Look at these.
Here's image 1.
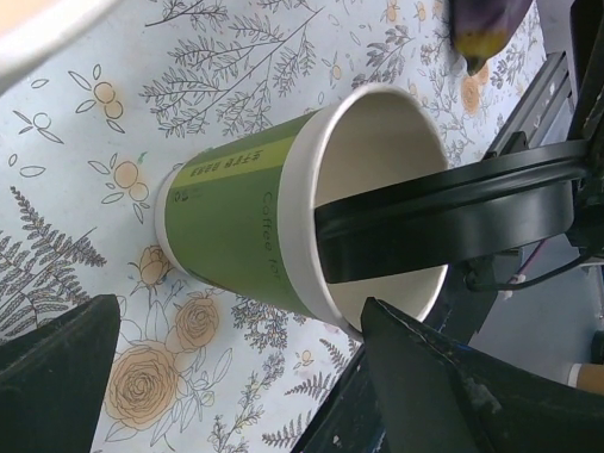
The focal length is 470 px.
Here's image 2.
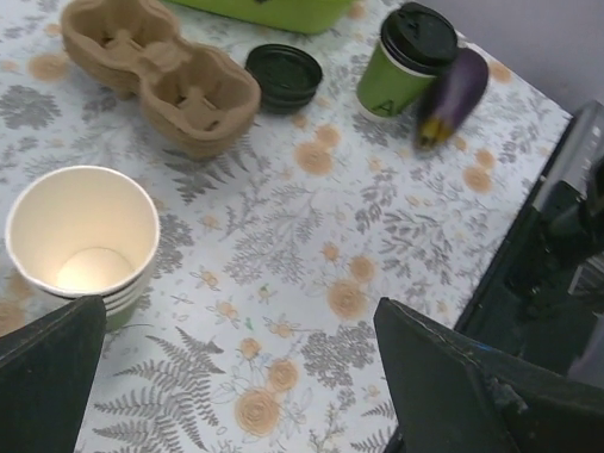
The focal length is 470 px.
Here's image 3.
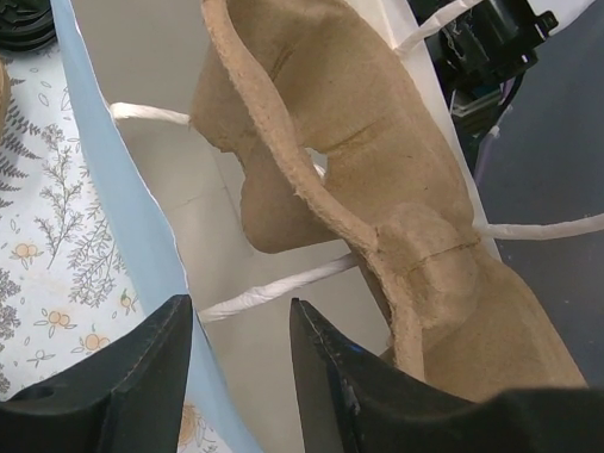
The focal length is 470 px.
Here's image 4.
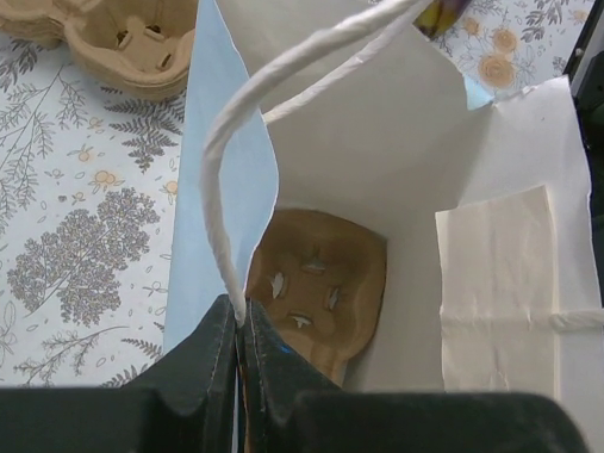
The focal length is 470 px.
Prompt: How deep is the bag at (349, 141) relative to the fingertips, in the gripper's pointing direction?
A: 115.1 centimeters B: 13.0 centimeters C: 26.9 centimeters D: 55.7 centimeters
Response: B

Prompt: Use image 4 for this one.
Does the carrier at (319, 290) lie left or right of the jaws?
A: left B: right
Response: B

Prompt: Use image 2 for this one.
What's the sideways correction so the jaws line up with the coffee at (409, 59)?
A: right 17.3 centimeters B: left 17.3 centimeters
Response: A

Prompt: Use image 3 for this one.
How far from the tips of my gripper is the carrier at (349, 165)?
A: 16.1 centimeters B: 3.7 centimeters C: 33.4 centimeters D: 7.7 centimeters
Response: D

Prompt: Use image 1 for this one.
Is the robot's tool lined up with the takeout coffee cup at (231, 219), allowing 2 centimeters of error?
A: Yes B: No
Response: A

